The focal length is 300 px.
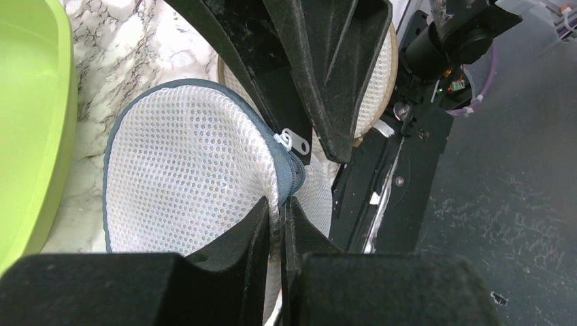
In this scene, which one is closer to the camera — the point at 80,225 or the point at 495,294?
the point at 80,225

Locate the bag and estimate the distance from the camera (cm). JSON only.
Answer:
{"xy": [184, 176], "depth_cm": 17.7}

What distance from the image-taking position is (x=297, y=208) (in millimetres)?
120

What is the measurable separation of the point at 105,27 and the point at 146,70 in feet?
0.22

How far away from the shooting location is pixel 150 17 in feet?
1.13

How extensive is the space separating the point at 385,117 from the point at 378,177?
8.5 centimetres

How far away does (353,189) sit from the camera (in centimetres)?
35.9

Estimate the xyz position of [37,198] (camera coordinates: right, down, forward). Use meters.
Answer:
(-0.178, 0.022, 0.204)

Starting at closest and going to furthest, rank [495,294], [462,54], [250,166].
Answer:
[250,166] → [462,54] → [495,294]

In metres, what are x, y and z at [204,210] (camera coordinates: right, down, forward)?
(-0.050, 0.025, 0.170)

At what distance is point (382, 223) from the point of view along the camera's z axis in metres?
0.35

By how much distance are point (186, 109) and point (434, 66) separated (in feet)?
1.12

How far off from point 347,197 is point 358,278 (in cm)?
32.9

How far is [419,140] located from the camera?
39.8 cm

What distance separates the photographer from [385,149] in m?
0.38

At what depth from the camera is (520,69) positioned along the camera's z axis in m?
0.49

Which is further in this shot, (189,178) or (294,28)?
(189,178)

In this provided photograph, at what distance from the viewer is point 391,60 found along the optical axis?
25.8 cm
